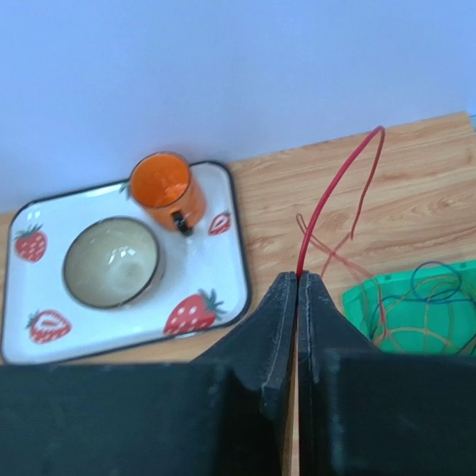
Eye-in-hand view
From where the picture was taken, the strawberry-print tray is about 62 cm away.
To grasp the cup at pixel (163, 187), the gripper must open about 11 cm.
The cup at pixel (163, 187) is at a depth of 64 cm.
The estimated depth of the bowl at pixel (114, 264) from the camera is 63 cm.
